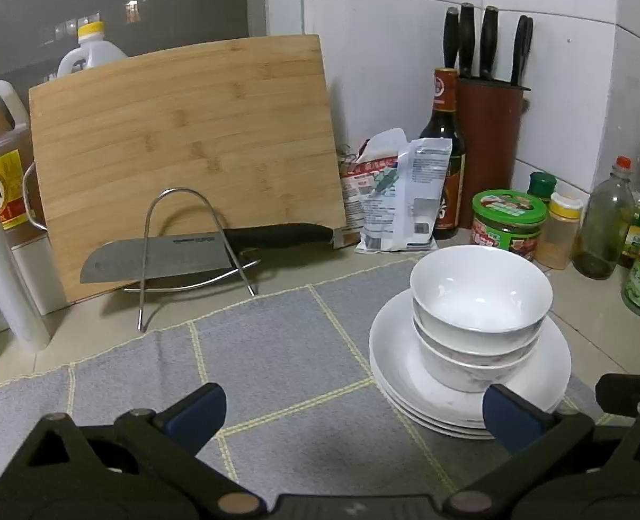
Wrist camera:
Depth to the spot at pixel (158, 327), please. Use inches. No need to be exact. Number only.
17
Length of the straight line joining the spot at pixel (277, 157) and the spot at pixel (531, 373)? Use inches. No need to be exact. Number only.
14
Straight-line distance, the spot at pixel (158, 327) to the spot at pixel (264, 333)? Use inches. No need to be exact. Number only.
5
